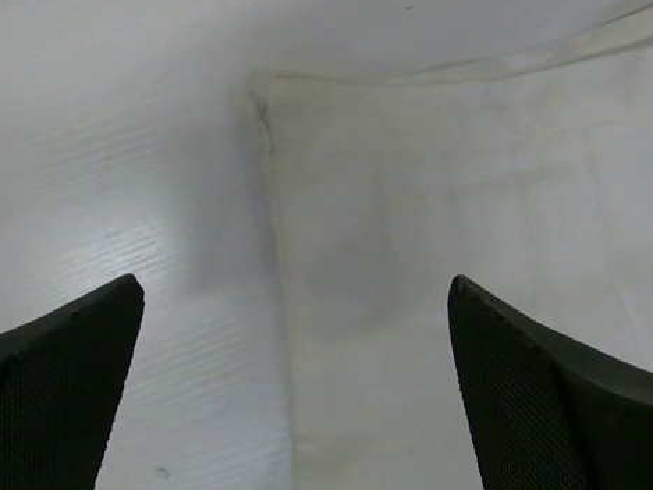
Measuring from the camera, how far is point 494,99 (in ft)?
0.888

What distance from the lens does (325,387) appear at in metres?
0.282

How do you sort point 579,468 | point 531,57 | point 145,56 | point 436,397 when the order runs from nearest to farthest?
point 579,468 → point 145,56 → point 531,57 → point 436,397

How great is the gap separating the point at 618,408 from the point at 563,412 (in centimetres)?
1.5

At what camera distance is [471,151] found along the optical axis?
27.3cm

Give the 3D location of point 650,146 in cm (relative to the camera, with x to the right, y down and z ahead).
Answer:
(17.0, -5.1, 28.6)

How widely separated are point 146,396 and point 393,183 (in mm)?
161

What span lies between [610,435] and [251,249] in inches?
8.29

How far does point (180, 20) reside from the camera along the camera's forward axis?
245mm

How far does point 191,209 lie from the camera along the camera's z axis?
0.849ft

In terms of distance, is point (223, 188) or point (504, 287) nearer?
point (223, 188)

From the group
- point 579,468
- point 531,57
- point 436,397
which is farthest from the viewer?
point 436,397

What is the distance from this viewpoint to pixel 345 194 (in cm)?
26.8

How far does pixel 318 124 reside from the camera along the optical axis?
0.261 meters

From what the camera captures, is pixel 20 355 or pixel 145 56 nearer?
pixel 20 355

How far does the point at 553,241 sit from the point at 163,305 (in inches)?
7.89

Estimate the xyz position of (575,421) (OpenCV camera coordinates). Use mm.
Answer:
(35, 24, 77)

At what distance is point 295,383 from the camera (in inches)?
10.99

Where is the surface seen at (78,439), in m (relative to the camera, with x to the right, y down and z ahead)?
(-0.050, 0.039, 0.110)

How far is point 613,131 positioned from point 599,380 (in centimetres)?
24.2

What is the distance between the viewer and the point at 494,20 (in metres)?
0.265

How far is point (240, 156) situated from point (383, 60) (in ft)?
0.272

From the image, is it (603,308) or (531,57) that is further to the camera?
(603,308)
